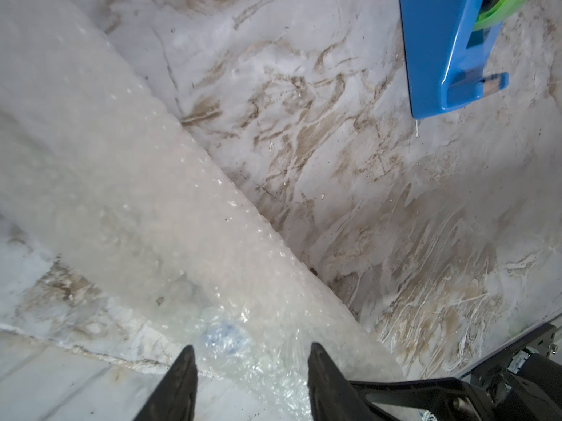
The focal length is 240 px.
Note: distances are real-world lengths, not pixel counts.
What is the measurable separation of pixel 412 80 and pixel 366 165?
0.073 m

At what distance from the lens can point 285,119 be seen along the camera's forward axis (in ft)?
0.579

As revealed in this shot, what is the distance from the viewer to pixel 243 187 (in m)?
0.170

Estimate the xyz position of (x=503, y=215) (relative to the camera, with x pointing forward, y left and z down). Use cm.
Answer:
(33.4, -26.6, 0.6)

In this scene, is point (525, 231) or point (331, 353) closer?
point (331, 353)

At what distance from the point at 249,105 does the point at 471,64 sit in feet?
0.573

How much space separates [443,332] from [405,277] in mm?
119

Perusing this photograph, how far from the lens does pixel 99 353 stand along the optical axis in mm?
143

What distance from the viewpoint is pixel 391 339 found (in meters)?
0.281

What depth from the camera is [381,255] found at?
24.8cm

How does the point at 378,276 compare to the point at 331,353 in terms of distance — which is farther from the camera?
the point at 378,276

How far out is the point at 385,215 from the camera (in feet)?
0.790

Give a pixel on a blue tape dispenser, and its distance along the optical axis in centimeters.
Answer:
(446, 55), 19.7 centimeters

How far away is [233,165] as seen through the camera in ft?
0.537

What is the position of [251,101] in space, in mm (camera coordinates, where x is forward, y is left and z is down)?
(163, 21, -67)

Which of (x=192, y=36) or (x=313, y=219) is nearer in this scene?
(x=192, y=36)

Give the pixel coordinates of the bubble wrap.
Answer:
(117,203)

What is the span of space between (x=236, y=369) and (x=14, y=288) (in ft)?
0.425

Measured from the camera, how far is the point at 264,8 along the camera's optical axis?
0.157 m
